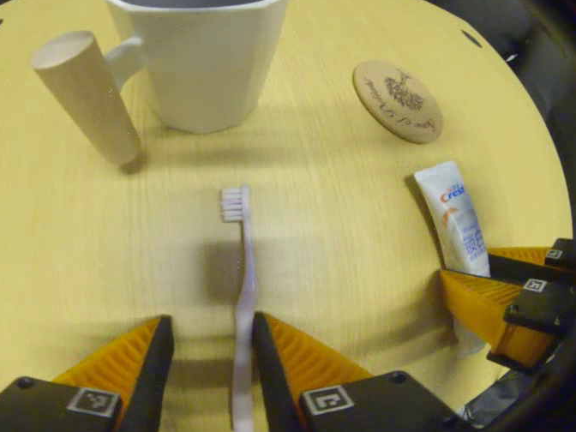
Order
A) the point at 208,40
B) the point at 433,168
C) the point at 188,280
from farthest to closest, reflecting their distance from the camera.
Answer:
the point at 433,168
the point at 188,280
the point at 208,40

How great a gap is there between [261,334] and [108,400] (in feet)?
0.267

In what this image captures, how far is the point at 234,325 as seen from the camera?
5.72 inches

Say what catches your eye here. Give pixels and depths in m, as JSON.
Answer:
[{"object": "round cork coaster", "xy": [397, 100], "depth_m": 0.210}, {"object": "slim pale pink toothbrush", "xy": [243, 306], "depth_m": 0.143}, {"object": "white faceted cup", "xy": [203, 57], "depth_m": 0.093}, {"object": "cylindrical light-wood handle", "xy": [87, 96], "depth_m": 0.069}]

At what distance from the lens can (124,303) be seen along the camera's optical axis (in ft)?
0.427

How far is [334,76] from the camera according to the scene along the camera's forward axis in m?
0.205

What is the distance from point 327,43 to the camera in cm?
21.6

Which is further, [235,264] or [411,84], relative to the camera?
[411,84]

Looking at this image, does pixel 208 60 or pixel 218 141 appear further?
pixel 218 141

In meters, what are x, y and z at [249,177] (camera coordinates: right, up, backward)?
(-0.023, 0.027, -0.166)

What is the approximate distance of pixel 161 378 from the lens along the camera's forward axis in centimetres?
8.9

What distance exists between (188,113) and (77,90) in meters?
0.078

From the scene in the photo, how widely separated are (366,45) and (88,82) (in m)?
0.276

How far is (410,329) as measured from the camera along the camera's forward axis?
177 mm

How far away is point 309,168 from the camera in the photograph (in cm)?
17.8

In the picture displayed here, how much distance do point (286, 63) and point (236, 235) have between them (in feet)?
0.540

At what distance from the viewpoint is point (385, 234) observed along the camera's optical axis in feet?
0.601

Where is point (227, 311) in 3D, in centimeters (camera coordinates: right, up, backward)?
(-3.2, -6.3, -14.6)
